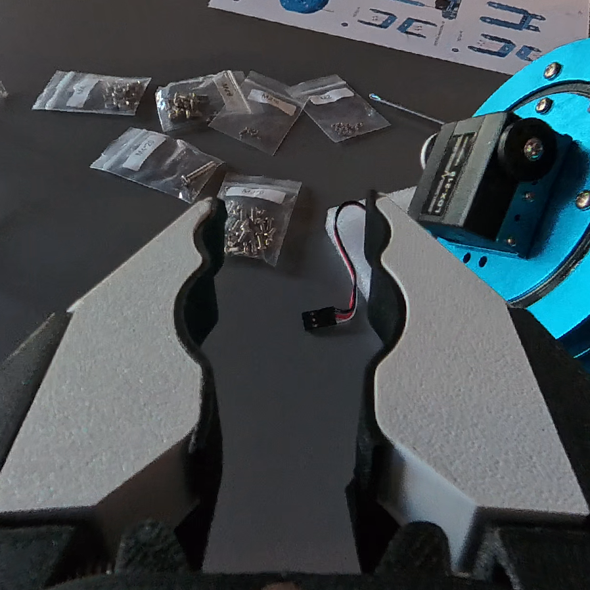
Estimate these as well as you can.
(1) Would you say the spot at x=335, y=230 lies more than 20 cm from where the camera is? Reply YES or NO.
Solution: YES
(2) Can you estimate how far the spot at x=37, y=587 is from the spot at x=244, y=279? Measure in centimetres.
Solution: about 18.6 cm
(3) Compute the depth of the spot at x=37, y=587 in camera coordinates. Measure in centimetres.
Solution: about 5.9 cm
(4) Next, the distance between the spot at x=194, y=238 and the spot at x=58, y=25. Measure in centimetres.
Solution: about 34.1 cm
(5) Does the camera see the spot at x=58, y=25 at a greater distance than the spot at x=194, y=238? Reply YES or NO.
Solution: YES
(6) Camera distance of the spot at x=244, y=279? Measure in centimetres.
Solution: about 24.2 cm
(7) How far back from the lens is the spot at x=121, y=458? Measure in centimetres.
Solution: about 7.1 cm
